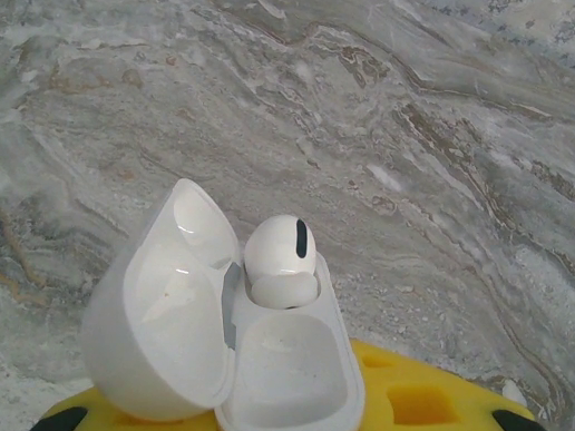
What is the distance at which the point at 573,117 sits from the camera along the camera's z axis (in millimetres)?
522

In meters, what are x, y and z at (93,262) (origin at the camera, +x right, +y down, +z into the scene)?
(-0.104, 0.025, 0.230)

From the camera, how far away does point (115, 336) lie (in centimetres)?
5.5

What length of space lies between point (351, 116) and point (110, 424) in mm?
328

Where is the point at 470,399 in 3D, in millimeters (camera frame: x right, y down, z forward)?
(27, 27, 66)

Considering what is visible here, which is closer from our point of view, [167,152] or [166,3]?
[167,152]

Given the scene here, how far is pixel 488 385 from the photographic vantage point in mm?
307

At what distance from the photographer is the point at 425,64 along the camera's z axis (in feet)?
1.435

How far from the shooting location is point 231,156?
0.294 meters

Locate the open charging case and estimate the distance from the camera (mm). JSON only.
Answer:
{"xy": [293, 373], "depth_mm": 65}

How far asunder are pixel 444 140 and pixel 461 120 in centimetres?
4.3

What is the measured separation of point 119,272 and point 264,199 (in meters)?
0.232

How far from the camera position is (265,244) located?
0.274 ft

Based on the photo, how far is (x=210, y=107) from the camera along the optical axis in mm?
303

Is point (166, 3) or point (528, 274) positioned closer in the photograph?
point (166, 3)

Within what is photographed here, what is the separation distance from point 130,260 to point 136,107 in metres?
0.243

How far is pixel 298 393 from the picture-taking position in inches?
2.45

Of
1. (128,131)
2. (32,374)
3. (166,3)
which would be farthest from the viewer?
(166,3)
